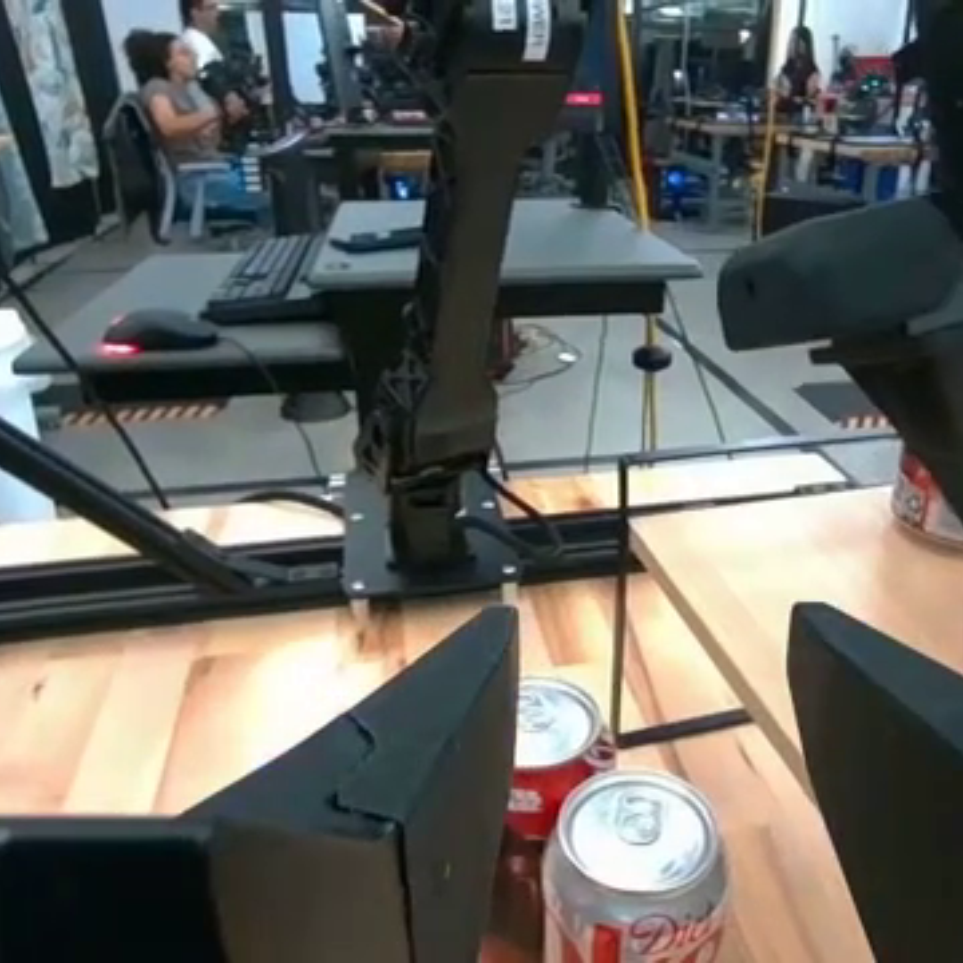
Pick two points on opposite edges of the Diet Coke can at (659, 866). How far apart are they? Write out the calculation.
Physical size ≈ 6.1 cm
Edge pixels: (544, 866), (728, 866)
Size in pixels = 728 − 544 = 184 px
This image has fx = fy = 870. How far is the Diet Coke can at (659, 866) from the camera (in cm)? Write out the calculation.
Distance = focal length × physical size / size in pixels = 870 × 6.1 / 184 = 28.8 cm
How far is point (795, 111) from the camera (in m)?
4.91
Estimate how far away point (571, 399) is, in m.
3.18
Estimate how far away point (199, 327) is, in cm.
97.5
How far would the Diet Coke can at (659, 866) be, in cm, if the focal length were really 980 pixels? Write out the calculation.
Distance = focal length × physical size / size in pixels = 980 × 6.1 / 184 = 32.5 cm
